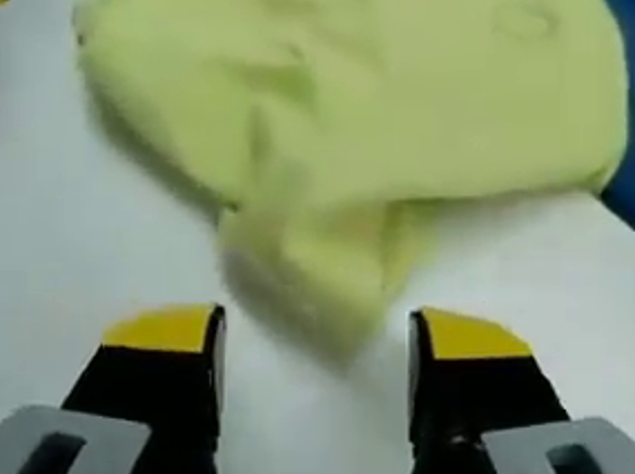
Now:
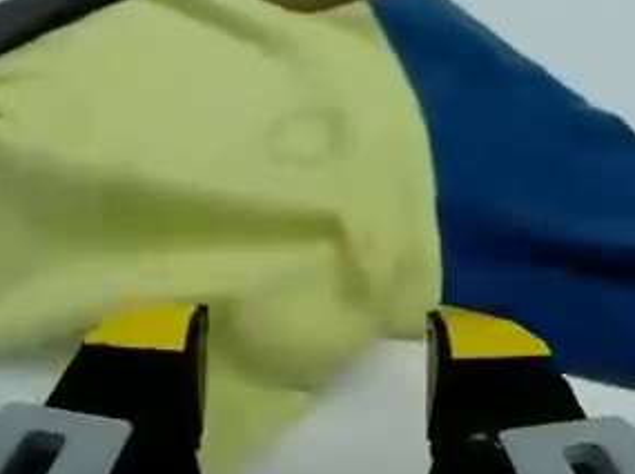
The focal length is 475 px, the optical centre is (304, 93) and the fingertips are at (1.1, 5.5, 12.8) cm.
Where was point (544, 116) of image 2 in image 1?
out of view
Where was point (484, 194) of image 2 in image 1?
out of view
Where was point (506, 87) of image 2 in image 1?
out of view
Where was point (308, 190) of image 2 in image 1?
[525, 61]
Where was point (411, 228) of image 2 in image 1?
[606, 112]
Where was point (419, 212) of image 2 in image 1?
[615, 101]
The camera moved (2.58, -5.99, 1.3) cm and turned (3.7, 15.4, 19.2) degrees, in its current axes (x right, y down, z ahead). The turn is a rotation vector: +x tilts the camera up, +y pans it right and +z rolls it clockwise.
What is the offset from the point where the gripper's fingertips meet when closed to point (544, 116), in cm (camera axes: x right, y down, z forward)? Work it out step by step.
In image 1: out of view, so can't triangulate
Depth ≈ 19.9 cm
Right of the camera ≈ 11.1 cm
Down from the camera ≈ 1.1 cm
From the fingertips = (right, down, depth) - fingertips = (11.1, 1.1, 19.9) - (1.1, 5.5, 12.8) = (10.0, -4.4, 7.1) cm
Is that point where the fingertips would close? no
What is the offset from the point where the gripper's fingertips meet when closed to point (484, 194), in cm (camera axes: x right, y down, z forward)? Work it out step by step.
In image 1: out of view, so can't triangulate
Depth ≈ 17.6 cm
Right of the camera ≈ 7.1 cm
Down from the camera ≈ 4.0 cm
From the fingertips = (right, down, depth) - fingertips = (7.1, 4.0, 17.6) - (1.1, 5.5, 12.8) = (6.0, -1.5, 4.8) cm
Is that point where the fingertips would close? no
